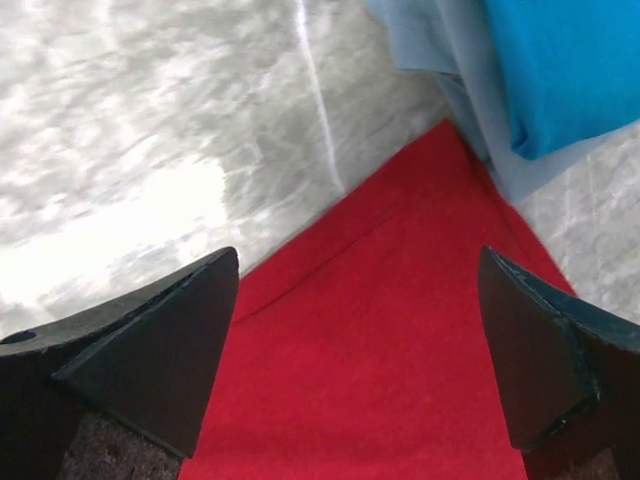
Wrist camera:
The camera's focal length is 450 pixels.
Q: Relative position in the image: is the teal-blue shirt near (607, 26) right or left of the red cloth near (356, 375)?
A: right
Q: Down or up: in the picture, where is the teal-blue shirt near (607, 26) compared with the red cloth near (356, 375)?
A: up
Q: Thinking about the red cloth near (356, 375), would the teal-blue shirt near (607, 26) need to go farther away from the camera or closer to the camera to end up in the same spot?
A: farther
